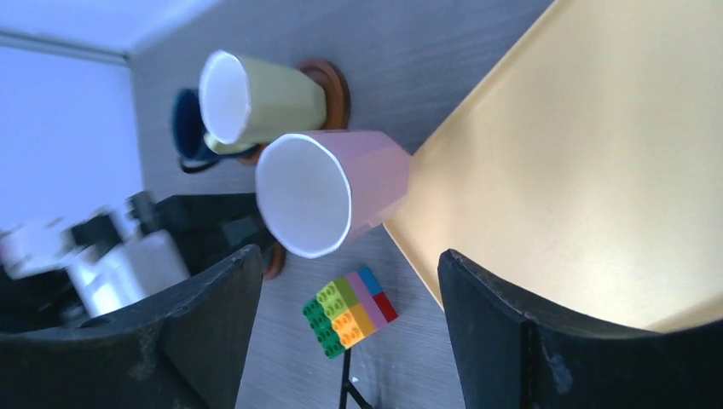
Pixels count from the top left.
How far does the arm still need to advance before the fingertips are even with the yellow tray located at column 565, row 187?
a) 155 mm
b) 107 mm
b
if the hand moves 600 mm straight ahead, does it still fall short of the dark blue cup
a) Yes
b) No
b
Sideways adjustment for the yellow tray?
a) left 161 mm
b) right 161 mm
b
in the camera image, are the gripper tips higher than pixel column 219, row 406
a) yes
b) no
a
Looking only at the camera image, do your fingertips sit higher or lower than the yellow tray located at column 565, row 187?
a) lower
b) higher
a
